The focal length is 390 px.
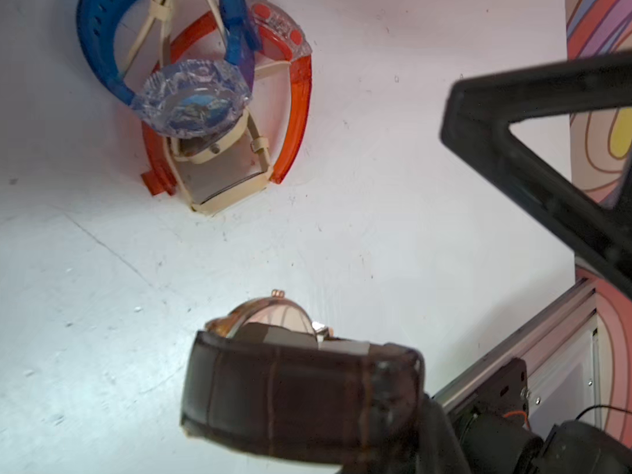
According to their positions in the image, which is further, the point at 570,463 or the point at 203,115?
the point at 570,463

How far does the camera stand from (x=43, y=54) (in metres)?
0.184

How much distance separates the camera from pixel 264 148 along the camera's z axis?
210 mm

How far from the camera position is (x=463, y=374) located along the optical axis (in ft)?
1.177

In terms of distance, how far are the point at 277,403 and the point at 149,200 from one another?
0.502 feet

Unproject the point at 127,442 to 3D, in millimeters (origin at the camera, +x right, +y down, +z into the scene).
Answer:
(-86, 91, 220)

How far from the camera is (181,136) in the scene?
181 millimetres

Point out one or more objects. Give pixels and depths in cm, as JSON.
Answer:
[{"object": "brown leather-strap watch", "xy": [300, 390], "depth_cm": 8.4}]

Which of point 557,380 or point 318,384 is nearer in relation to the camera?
point 318,384

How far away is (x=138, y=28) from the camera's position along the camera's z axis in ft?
0.652

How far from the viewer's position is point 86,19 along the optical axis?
0.585 ft

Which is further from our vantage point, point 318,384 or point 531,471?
point 531,471

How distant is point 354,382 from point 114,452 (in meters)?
0.181

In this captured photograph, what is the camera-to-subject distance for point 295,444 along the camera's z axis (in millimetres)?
83

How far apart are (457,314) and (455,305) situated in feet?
0.035

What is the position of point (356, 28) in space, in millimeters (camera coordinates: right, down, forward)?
(28, -133, 255)

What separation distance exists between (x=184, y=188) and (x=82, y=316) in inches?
2.68

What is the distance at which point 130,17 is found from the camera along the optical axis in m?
0.196
